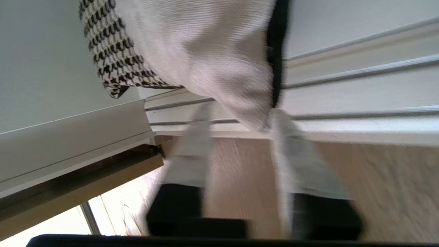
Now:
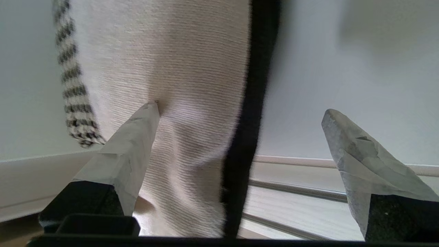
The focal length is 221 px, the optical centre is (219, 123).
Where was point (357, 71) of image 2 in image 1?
out of view
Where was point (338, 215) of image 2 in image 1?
[362, 91]
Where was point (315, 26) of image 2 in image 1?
out of view
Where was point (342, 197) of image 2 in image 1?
[365, 74]
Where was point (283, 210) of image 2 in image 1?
[313, 103]
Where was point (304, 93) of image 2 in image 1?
out of view
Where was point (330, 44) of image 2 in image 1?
out of view
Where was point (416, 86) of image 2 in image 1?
out of view
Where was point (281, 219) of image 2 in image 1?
[312, 111]
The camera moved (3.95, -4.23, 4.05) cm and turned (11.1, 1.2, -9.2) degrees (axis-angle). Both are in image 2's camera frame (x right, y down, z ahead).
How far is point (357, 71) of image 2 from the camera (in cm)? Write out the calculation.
In image 1: out of view, so can't triangulate
Estimated depth ≈ 15.8 cm
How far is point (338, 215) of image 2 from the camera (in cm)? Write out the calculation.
In image 1: (362, 91)
Lens distortion: small
Corrected for the turn = (362, 91) rotated by (-11.1, -1.2, 9.2) degrees = (355, 157)
Disparity in y = 157 - 215 = -58 px
Pixels from centre = 157 - 123 = 34 px
Depth = (focal length * move down - pixels from centre * move ahead) / disparity = (221 * (-4.23) - 34 * 4.05) / (-58) = (-934.83 - 137.7) / (-58) = -1072.53 / (-58) = 18.5 cm
